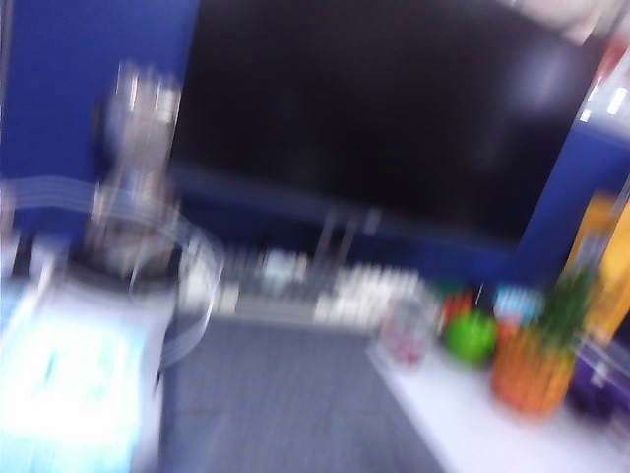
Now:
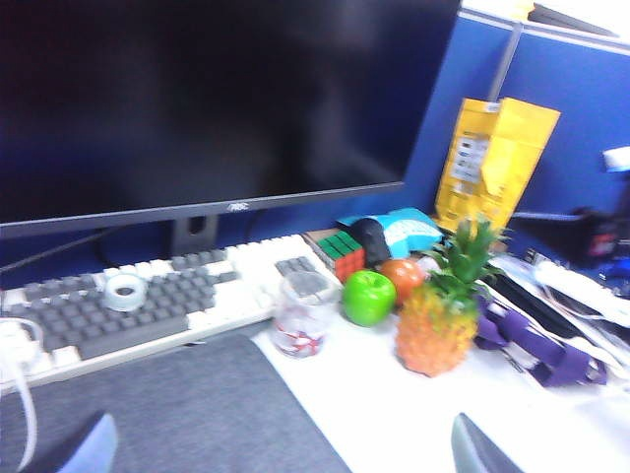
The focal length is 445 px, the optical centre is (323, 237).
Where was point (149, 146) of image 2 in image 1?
[324, 155]
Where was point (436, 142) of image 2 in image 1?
[560, 231]
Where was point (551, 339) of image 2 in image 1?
out of view
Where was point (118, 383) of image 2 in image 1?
[260, 320]
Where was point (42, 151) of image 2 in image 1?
[262, 142]
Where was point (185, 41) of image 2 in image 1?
[364, 90]
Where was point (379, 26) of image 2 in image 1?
[508, 103]
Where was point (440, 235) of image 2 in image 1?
hidden
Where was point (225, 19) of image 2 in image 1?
[393, 79]
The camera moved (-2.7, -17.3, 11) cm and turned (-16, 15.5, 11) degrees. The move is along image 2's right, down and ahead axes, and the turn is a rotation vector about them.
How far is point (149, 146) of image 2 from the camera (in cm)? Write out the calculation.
In image 1: (324, 155)
Lens distortion: small
Corrected for the turn = (324, 155) rotated by (16, -15.5, -11) degrees = (163, 23)
Parallax in y = 23 - 146 = -123 px
Pixels from centre = 23 - 237 = -214 px
Depth = (focal length * move down - pixels from centre * move ahead) / parallax = (445 * (-17.3) - (-214) * 11) / (-123) = (-7698.5 - (-2354)) / (-123) = -5344.5 / (-123) = 43.5 cm
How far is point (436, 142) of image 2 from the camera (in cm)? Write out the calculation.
In image 1: (560, 231)
Lens distortion: small
Corrected for the turn = (560, 231) rotated by (16, -15.5, -11) degrees = (414, 77)
Parallax in y = 77 - 142 = -65 px
Pixels from centre = 77 - 237 = -160 px
Depth = (focal length * move down - pixels from centre * move ahead) / parallax = (445 * (-17.3) - (-160) * 11) / (-65) = (-7698.5 - (-1760)) / (-65) = -5938.5 / (-65) = 91.4 cm
